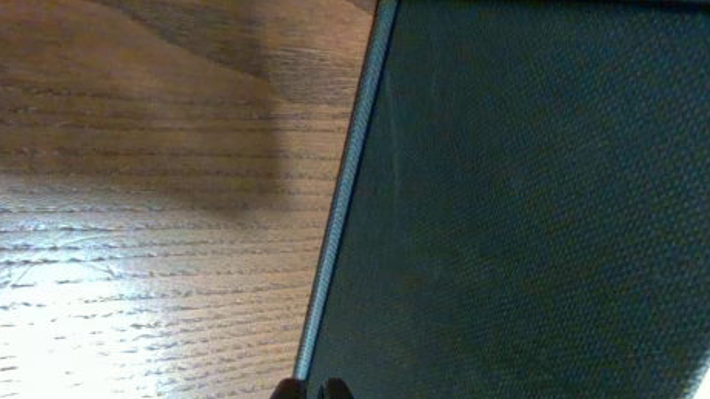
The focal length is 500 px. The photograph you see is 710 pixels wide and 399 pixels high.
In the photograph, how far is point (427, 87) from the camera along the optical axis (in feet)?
0.336

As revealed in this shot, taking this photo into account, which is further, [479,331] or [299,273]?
[299,273]

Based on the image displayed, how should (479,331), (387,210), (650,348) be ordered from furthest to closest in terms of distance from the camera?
(387,210) > (479,331) > (650,348)

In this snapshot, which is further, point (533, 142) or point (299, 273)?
point (299, 273)

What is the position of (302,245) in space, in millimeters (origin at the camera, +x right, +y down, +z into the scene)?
(-13, 12, 126)

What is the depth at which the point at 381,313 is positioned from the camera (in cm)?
11.2

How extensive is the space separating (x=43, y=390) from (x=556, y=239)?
10.8 centimetres

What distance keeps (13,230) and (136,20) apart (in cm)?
4.5

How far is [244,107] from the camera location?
104 millimetres

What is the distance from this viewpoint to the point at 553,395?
0.257ft

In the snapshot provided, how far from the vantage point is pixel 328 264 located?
130mm

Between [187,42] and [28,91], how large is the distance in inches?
1.14

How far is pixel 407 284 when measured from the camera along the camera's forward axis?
10.6 cm

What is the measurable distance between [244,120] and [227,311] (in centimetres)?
4.8

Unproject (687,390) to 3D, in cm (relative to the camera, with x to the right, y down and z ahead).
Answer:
(4.2, 2.4, 6.5)

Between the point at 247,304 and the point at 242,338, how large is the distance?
0.010 metres

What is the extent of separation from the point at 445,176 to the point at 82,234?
0.072 meters

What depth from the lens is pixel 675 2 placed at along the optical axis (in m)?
0.067

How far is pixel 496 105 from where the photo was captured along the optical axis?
8.8 cm

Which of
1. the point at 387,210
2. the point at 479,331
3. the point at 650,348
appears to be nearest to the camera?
the point at 650,348

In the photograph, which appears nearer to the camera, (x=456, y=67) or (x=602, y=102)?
(x=602, y=102)

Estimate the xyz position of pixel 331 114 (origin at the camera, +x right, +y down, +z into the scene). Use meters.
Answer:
(-0.006, -0.019, 0.116)

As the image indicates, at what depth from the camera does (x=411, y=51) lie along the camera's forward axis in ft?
0.350
